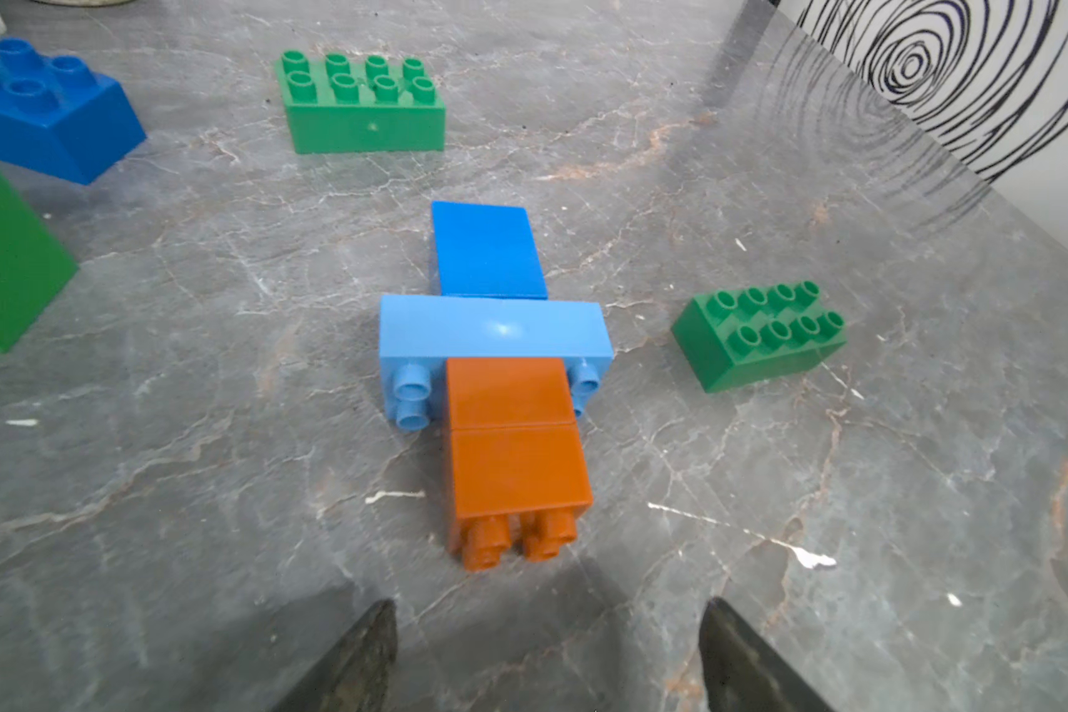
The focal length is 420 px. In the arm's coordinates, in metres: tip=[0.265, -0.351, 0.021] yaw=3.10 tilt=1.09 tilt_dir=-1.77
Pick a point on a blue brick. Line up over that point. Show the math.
Blue brick: pixel (488, 264)
Going straight down, the gripper lands at: (525, 626)
Error right in the image ~ -0.022 m
Error up in the image ~ 0.087 m
Image right, in the arm's axes = (cos(yaw), sin(yaw)) = (cos(3.10), sin(3.10)) = (-0.999, 0.042)
Image up, in the arm's axes = (-sin(yaw), cos(yaw)) = (-0.042, -0.999)
Move = error right * image right + error up * image up = -0.022 * (-0.999, 0.042) + 0.087 * (-0.042, -0.999) = (0.018, -0.088) m
New position = tip + move = (0.265, -0.351) + (0.018, -0.088) = (0.283, -0.439) m
Distance to move = sqrt(0.018**2 + (-0.088)**2) = 0.090 m
Lined up before moving (within 0.02 m)? 0.090 >= 0.02, so no
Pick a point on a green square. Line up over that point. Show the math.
Green square: pixel (359, 105)
Going straight down, the gripper lands at: (525, 626)
Error right in the image ~ -0.079 m
Error up in the image ~ 0.173 m
Image right, in the arm's axes = (cos(yaw), sin(yaw)) = (cos(3.10), sin(3.10)) = (-0.999, 0.042)
Image up, in the arm's axes = (-sin(yaw), cos(yaw)) = (-0.042, -0.999)
Move = error right * image right + error up * image up = -0.079 * (-0.999, 0.042) + 0.173 * (-0.042, -0.999) = (0.072, -0.176) m
New position = tip + move = (0.265, -0.351) + (0.072, -0.176) = (0.337, -0.527) m
Distance to move = sqrt(0.072**2 + (-0.176)**2) = 0.190 m
Lined up before moving (within 0.02 m)? 0.190 >= 0.02, so no
